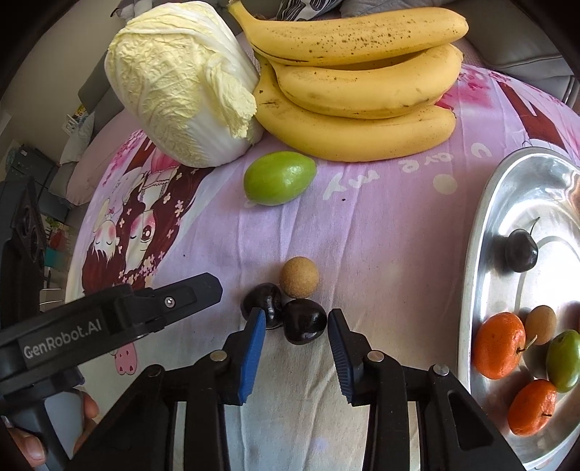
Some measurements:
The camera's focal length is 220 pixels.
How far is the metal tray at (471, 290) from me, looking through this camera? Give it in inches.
Around 3.2 in.
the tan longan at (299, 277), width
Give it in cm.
Maybe 2.4 cm.
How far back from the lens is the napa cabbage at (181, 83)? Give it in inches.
Around 3.7 in.
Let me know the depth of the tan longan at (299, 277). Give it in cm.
12.9 cm, roughly.
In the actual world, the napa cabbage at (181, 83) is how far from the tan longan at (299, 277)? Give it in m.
About 0.145 m apart.
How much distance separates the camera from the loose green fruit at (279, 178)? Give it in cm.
Somewhere near 14.4 cm.
